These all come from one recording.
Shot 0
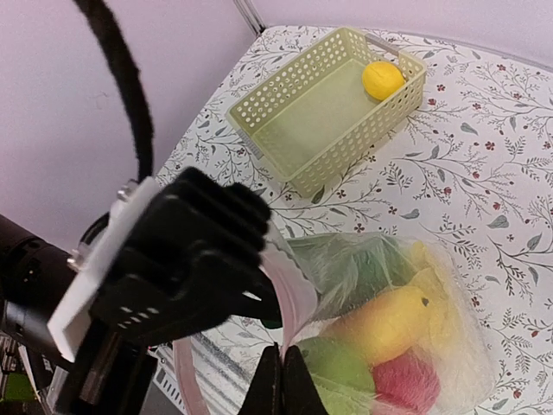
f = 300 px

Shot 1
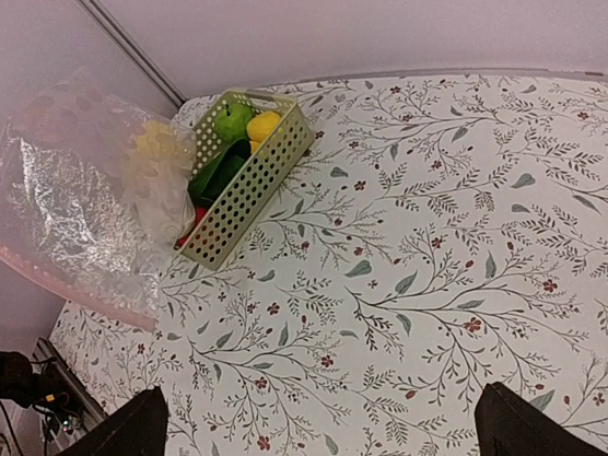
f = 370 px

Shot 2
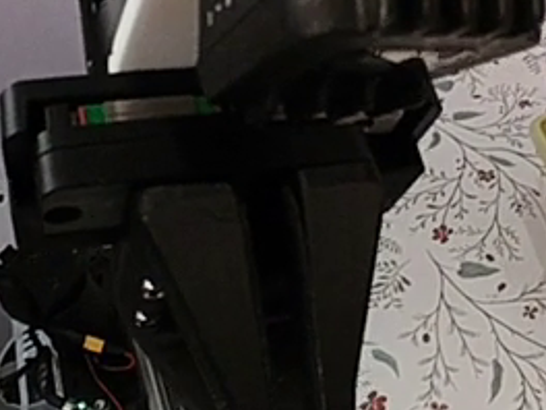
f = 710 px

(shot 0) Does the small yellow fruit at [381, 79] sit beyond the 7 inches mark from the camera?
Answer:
yes
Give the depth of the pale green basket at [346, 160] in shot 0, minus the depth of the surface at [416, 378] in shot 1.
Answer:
3.6 inches
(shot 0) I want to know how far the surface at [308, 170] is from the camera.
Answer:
15.7 inches
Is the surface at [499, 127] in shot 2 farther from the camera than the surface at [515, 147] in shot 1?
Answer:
yes
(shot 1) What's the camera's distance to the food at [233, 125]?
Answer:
24.5 inches
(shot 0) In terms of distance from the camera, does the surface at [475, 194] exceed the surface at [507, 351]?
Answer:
yes
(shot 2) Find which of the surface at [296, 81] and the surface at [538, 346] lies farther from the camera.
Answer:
the surface at [538, 346]
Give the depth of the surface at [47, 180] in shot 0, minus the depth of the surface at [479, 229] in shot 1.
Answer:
3.8 inches
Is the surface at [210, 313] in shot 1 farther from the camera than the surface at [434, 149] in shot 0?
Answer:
yes
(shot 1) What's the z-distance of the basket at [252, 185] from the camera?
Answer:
21.1 inches
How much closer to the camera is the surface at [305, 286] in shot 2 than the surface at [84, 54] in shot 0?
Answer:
12.2 inches
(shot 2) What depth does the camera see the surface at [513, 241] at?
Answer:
21.4 inches
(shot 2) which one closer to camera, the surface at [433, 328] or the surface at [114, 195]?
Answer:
the surface at [114, 195]
